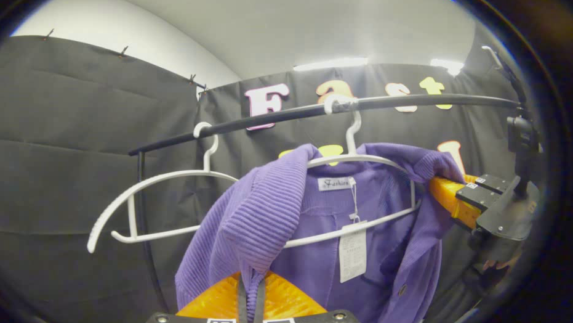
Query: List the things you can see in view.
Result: A purple garment with a tag, two white hangers, a black rail, orange and black grippers, a black backdrop and colourful letters.
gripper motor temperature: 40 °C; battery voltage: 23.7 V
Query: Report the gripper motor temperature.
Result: 40 °C
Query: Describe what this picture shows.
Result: Orange and black robot grippers are holding a purple knitted garment on a white hanger that hangs from a black rail, next to an empty white hanger.
Query: How much is the distance from the black rail @ <282, 117> to the point at <255, 147>? Report lengths in cm. Round it. Say it as you would aloud.
Result: eighty centimetres
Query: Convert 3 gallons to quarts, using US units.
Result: 3 US gallons is 12 quarts.
Query: Work out how far the point at <140, 277> is from the camera's viewpoint. Report lengths in cm. Round it. Say it as you would aloud.
Result: sixty centimetres
